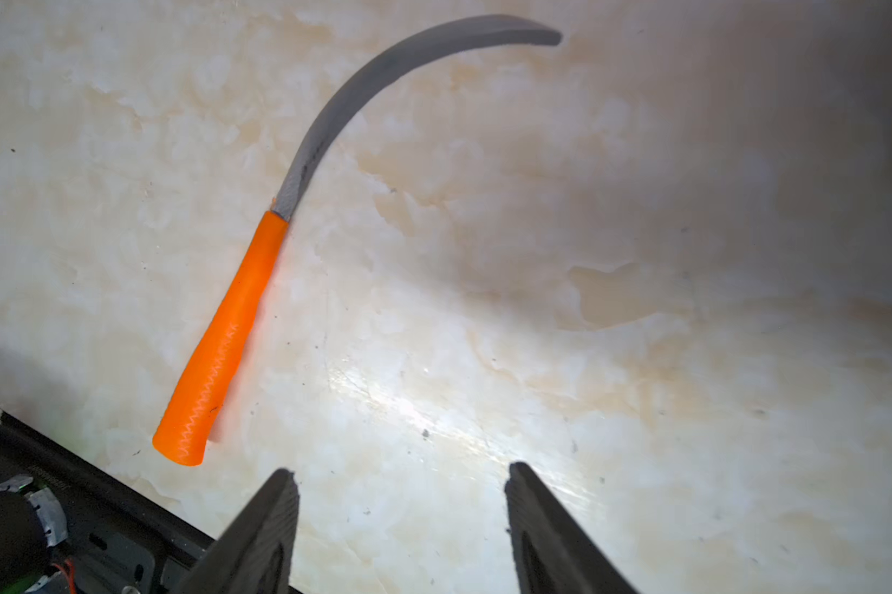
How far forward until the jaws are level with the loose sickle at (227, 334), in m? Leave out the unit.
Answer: 0.112
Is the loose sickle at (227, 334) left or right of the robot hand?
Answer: left
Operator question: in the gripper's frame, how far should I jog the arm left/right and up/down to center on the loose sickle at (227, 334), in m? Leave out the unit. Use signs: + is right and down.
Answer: [-0.102, 0.030]
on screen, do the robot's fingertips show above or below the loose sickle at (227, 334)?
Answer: below
